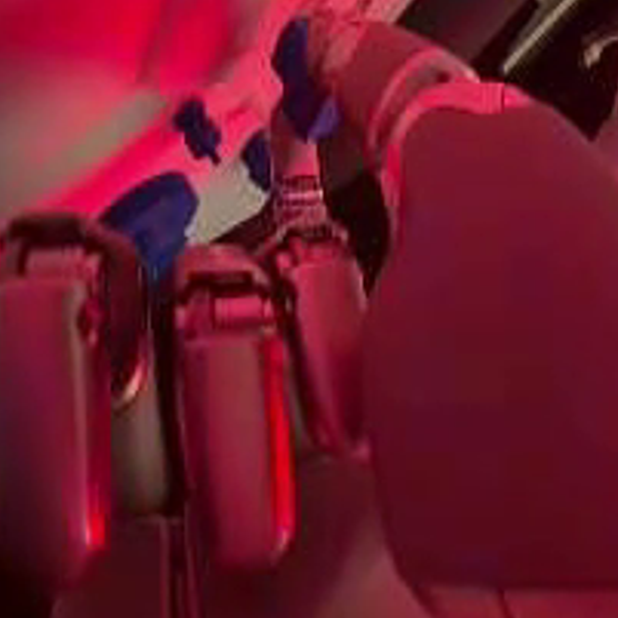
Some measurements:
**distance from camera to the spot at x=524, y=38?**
~120.3 centimeters

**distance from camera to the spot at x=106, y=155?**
~13.3 centimeters

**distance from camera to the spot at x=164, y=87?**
~12.7 centimeters

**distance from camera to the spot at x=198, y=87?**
~14.1 centimeters

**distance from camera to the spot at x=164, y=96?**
~13.2 centimeters

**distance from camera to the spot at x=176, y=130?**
~15.6 centimeters

